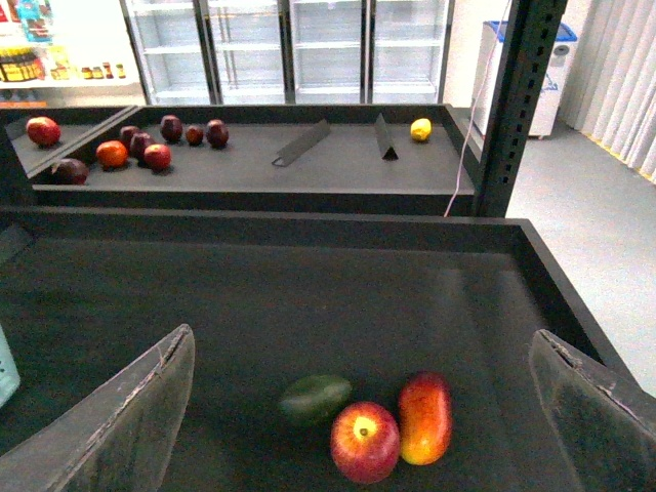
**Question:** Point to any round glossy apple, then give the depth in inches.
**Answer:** (364, 443), 17.3 inches

